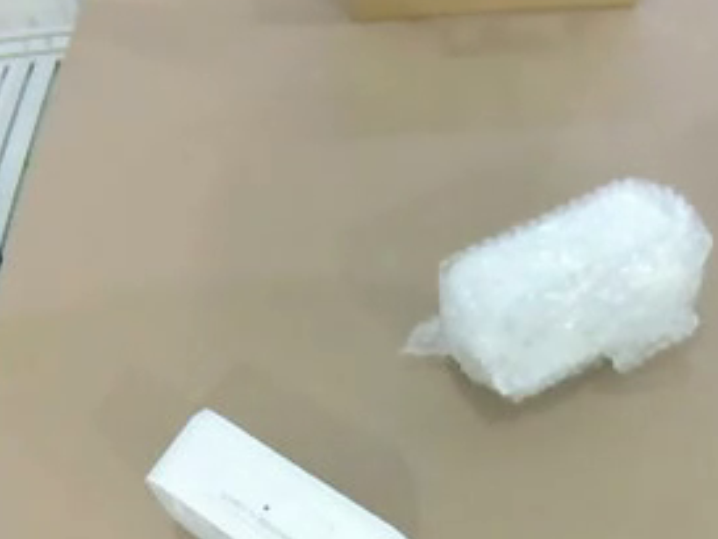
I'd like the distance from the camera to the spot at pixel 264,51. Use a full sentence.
Along the camera's viewing axis, the spot at pixel 264,51 is 755 mm out.
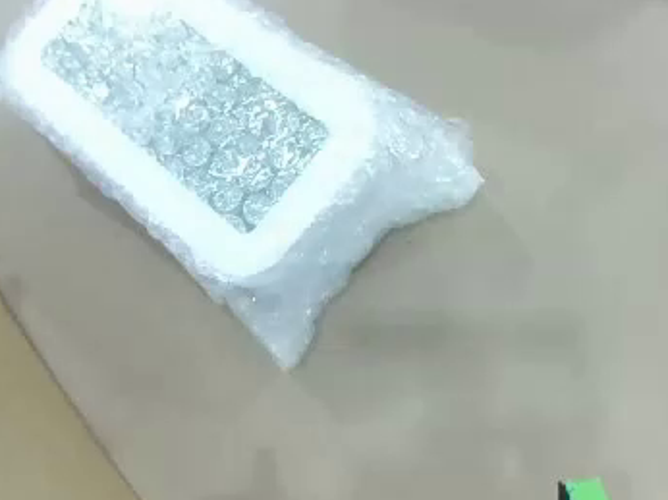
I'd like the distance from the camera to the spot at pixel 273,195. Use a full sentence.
Along the camera's viewing axis, the spot at pixel 273,195 is 208 mm out.
